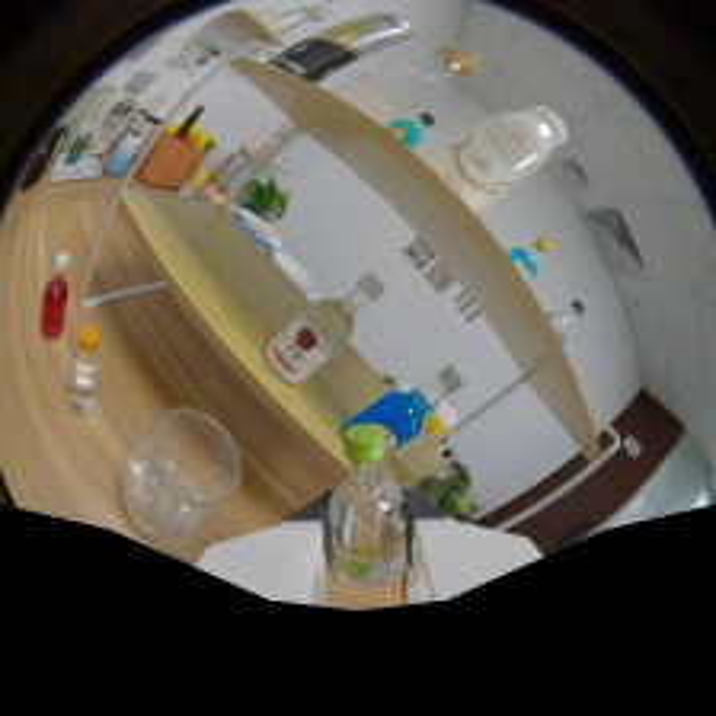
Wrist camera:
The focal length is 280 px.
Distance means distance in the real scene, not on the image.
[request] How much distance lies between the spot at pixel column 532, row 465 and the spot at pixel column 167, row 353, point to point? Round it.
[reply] 117 inches
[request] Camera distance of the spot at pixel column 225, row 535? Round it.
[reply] 9 inches
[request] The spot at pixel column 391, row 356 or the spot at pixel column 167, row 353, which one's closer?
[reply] the spot at pixel column 167, row 353
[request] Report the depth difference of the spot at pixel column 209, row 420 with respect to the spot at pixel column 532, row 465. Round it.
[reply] -83 inches
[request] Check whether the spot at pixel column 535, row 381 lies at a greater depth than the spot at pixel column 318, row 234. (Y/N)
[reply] N
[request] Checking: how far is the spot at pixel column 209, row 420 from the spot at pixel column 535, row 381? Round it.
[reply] 12 inches
